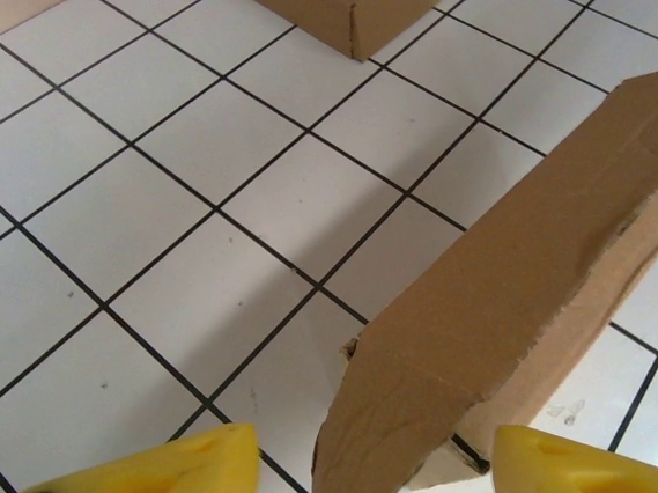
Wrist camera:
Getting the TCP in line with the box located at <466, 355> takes two centimetres to the right and one centimetre up.
